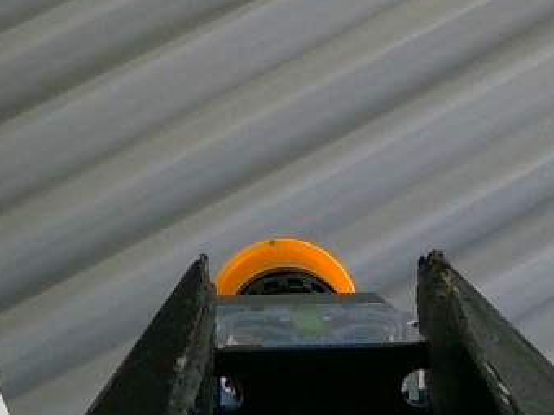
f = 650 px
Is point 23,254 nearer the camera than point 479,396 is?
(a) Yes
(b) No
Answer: (b) No
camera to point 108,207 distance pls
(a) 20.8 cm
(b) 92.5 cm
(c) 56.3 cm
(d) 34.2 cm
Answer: (b) 92.5 cm
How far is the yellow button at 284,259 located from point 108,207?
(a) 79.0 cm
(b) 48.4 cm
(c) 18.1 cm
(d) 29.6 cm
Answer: (a) 79.0 cm
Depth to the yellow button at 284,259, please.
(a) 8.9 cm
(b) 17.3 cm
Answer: (b) 17.3 cm
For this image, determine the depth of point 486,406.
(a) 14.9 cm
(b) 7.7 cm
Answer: (b) 7.7 cm
